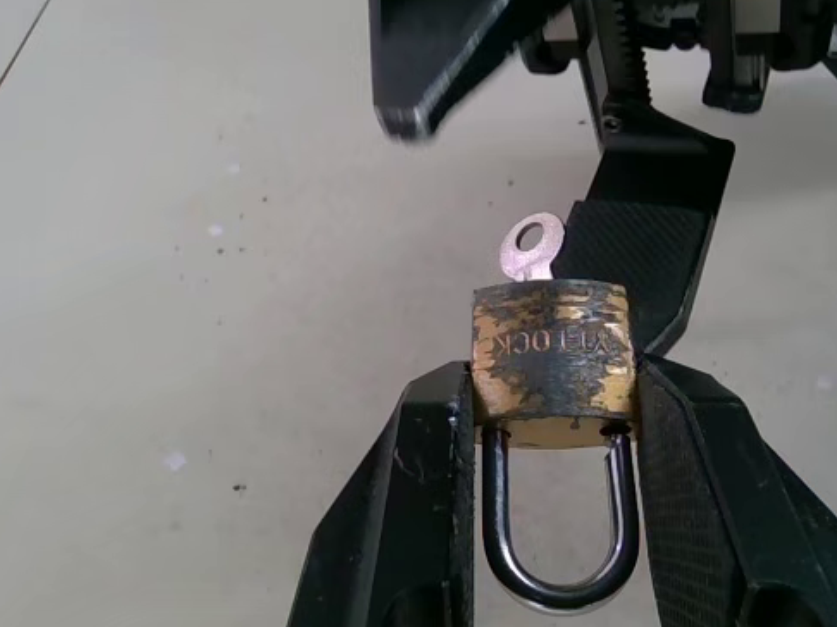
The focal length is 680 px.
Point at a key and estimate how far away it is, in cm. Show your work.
Pixel: (531, 245)
Opposite edges: (500, 246), (560, 246)
Span in the image = 560 - 500 = 60 px
Actual span ≈ 1.0 cm
Distance from the camera = focal length * actual span / span in the image = 680 * 1.0 / 60 = 11.3 cm
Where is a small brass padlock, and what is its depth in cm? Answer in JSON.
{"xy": [555, 369], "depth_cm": 9.3}
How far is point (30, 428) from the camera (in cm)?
17.8
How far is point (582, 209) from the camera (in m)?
0.135
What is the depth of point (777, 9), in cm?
11.1
